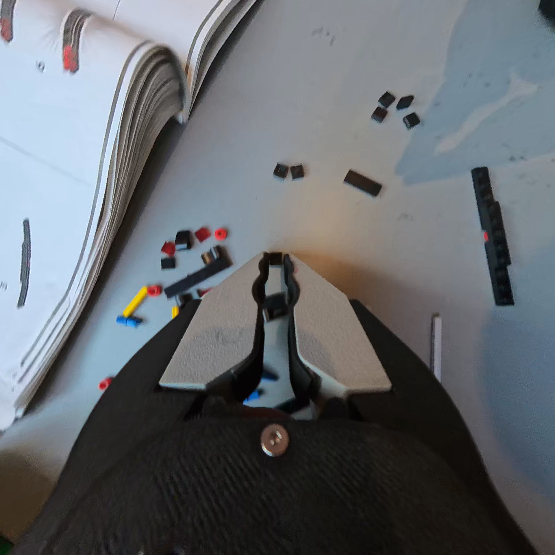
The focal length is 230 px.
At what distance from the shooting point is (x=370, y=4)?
0.16 metres

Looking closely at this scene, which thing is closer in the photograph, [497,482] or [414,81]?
[497,482]

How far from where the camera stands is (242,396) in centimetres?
7.4

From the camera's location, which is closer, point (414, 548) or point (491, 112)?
point (414, 548)

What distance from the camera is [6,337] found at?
148mm

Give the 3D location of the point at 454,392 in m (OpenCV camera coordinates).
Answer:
(0.109, 0.071, 0.143)

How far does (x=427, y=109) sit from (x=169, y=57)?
0.16 meters

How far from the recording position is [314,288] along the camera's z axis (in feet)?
0.33

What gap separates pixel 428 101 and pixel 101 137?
0.663 ft

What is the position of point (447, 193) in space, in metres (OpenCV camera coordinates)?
(0.111, -0.055, 0.152)

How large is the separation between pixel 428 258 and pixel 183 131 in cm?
18.8

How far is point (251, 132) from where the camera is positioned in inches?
6.39

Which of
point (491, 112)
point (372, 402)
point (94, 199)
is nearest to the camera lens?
point (372, 402)

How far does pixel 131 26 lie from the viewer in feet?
0.48

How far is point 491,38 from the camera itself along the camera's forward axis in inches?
6.18

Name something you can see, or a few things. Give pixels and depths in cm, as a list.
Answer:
- pale grey tabletop (330, 90): 16.1 cm
- long black studded lego beam (492, 237): 14.2 cm

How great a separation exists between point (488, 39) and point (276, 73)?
14.4cm

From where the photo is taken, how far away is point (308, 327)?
3.23 inches
